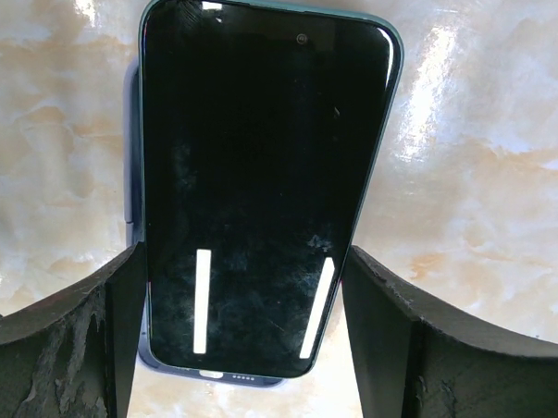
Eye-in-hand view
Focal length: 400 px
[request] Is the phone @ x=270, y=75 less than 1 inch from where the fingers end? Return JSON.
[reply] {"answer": false}
